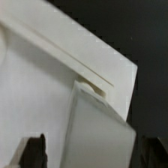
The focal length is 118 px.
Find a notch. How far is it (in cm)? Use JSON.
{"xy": [96, 86], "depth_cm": 12.8}
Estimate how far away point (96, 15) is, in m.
0.150
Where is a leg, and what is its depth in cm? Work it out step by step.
Location: (97, 127)
Endpoints: (68, 125), (135, 137)
Size in the image = sqrt((135 - 68)^2 + (137 - 125)^2) = 68 px
True size: about 3.4 cm
Depth = focal length * true size / size in the image = 118 * 3.4 / 68 = 5.9 cm
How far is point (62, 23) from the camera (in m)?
0.120
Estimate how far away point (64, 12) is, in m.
0.147
